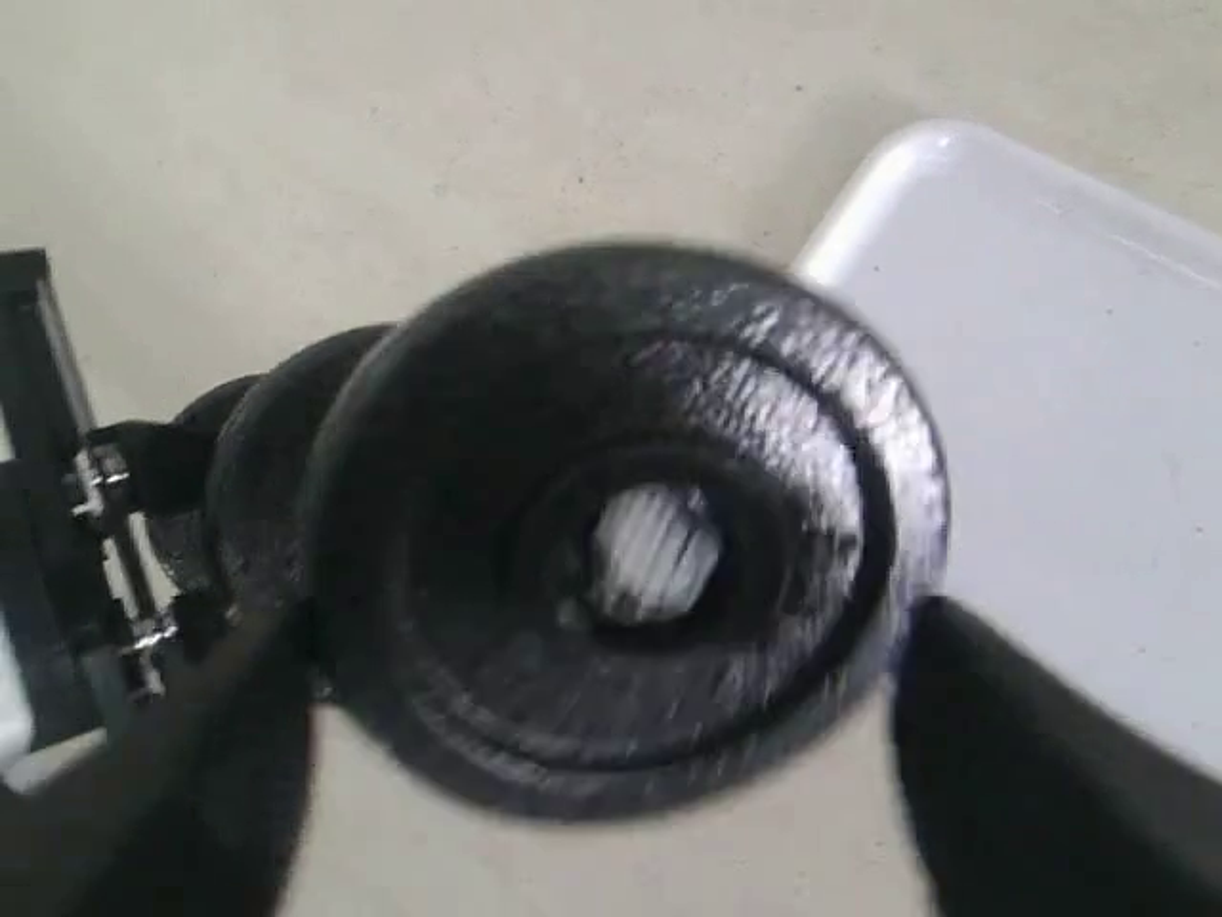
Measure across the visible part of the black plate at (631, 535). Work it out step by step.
Physical span ≈ 6.0 cm
Opposite edges: (554, 253), (699, 796)
Apparent span = √((699 - 554)² + (796 - 253)²) = 562 px
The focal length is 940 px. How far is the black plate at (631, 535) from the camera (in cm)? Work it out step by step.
Distance from the camera = focal length × physical span / apparent span = 940 × 6.0 / 562 = 10.0 cm
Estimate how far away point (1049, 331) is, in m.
0.343
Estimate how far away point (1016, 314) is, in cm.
34.8
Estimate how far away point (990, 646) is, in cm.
9.4
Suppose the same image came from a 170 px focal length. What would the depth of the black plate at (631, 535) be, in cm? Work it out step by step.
Distance from the camera = focal length × physical span / apparent span = 170 × 6.0 / 562 = 1.8 cm
